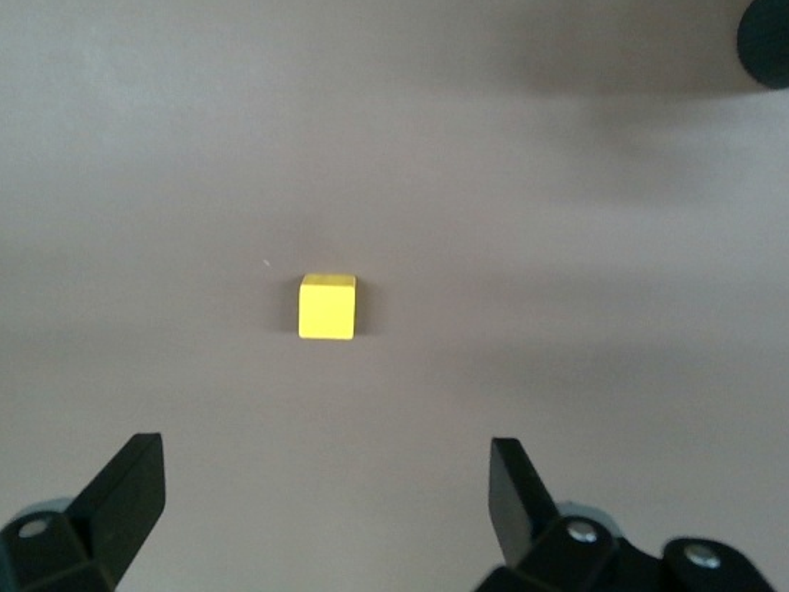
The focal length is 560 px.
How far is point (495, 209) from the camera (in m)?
0.535
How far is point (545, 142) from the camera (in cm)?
52.5
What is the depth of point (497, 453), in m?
0.142
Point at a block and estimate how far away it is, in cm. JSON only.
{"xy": [328, 293], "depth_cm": 49.8}
